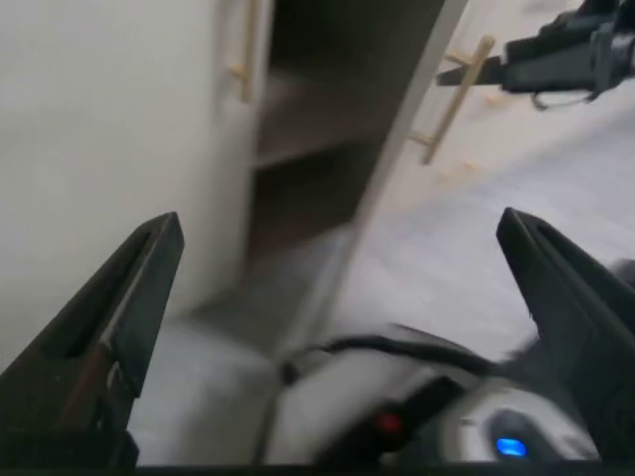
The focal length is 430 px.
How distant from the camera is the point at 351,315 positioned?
3.154 ft

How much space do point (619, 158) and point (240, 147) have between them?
1.635 metres

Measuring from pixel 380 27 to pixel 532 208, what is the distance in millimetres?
786

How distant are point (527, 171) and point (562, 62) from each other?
1.167 meters

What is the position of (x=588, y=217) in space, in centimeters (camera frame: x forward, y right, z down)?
(137.5, 86.1, -6.6)

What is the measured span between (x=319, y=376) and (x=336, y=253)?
45.4 cm

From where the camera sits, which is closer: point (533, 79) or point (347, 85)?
point (533, 79)

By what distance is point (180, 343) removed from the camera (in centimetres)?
84.5

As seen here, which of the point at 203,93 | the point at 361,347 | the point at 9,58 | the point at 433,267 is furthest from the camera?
the point at 433,267

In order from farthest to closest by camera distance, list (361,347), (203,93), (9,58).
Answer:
(361,347) → (203,93) → (9,58)

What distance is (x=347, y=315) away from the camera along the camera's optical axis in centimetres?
95.9

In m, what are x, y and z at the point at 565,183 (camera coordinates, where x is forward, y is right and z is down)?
(1.439, 0.826, -0.183)

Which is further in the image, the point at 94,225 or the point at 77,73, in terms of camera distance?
the point at 94,225

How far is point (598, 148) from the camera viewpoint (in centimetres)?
160.8

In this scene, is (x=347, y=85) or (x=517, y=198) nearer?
(x=347, y=85)

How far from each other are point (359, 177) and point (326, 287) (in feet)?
0.901

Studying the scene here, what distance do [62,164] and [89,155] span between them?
26mm

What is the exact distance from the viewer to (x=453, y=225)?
47.17 inches

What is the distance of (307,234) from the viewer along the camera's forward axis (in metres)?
0.896

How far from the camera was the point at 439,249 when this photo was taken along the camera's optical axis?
1139 mm

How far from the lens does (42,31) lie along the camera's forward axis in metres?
0.325

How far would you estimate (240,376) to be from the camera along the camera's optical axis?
2.733 ft

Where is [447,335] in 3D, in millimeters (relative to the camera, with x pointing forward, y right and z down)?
(990, 298, 223)
